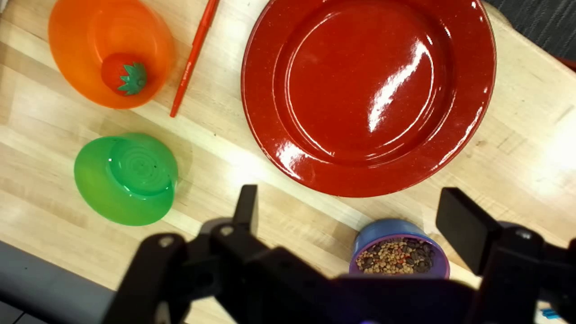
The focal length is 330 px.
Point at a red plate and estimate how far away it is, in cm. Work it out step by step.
Position in the image: (369, 71)
Edge pixels: (242, 98), (489, 98)
Size in pixels = 489 - 242 = 247 px
True size ≈ 25.8 cm
Distance = focal length · true size / size in pixels = 330 · 25.8 / 247 = 34.5 cm
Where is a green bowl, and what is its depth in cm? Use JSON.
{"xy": [124, 164], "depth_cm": 43.1}
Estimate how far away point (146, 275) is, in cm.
9.0
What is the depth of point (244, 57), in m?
0.343
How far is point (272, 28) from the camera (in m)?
0.333
